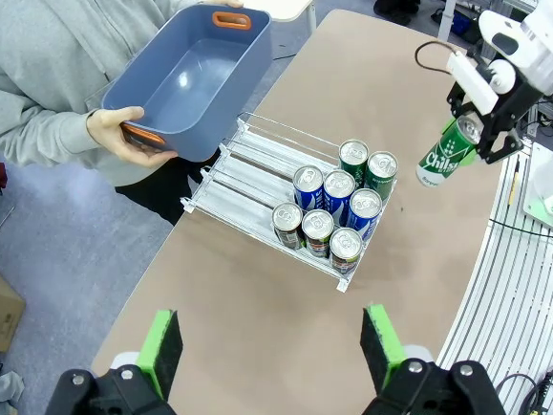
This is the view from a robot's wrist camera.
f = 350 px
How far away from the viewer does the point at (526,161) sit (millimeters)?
807 millimeters
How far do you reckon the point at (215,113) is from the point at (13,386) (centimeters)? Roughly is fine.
201 centimeters
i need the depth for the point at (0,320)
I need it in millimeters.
1427 millimeters
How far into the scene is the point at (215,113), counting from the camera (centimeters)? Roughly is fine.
48 centimeters
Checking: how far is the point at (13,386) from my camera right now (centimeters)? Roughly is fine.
134 centimeters
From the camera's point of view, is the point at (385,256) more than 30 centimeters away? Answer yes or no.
yes
